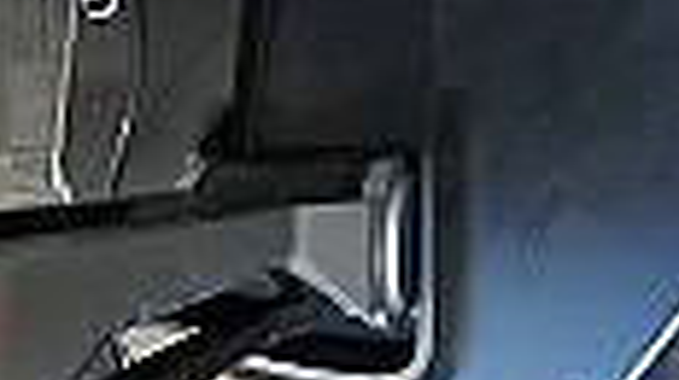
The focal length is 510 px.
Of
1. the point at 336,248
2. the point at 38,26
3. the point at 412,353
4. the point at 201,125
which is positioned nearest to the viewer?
the point at 336,248

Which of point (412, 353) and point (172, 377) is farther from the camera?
point (412, 353)

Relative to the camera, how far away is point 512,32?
0.398m

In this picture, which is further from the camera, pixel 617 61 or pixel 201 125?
pixel 201 125

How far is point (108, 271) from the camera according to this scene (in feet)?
0.500

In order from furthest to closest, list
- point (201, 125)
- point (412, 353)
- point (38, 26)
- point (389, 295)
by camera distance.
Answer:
point (38, 26)
point (201, 125)
point (412, 353)
point (389, 295)

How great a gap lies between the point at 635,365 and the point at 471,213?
0.148 metres

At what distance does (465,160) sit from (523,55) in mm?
92

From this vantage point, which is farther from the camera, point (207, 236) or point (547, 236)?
point (547, 236)

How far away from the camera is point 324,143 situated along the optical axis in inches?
18.71

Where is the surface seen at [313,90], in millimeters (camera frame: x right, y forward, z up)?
(-25, 488, 96)

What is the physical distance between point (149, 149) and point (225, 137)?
0.095m

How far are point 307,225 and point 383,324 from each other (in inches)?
4.82

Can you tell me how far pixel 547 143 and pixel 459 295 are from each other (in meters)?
0.132

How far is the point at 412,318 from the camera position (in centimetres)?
39.8

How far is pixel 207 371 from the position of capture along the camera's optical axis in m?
0.211

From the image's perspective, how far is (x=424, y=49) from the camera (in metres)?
0.454

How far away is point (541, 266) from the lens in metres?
0.377

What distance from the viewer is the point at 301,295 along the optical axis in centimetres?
28.9

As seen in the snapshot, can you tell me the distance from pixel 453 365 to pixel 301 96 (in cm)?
27.4

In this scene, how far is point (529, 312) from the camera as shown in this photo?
1.238ft

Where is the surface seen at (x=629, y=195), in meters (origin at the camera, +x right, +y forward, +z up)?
(0.202, 0.361, -0.004)

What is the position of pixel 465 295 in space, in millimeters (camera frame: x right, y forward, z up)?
(96, 393, -80)
